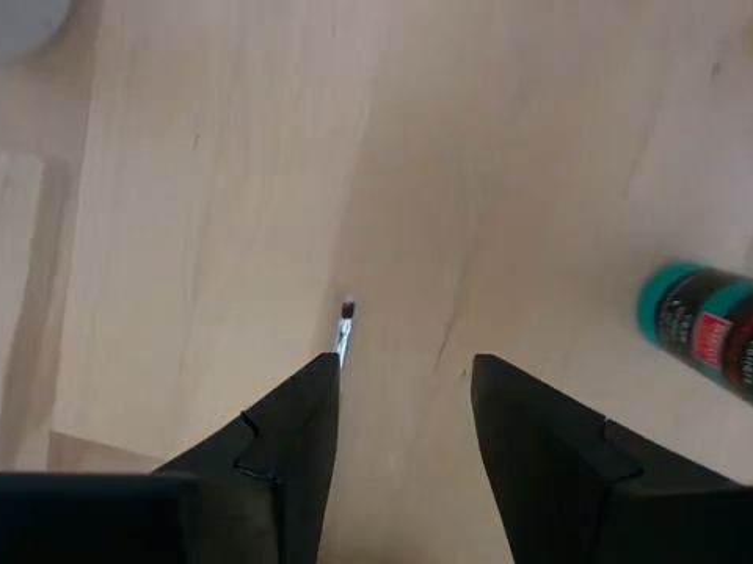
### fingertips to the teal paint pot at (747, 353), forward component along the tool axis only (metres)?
0.021 m

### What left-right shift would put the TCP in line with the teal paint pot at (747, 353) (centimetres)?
Right by 9.2 cm

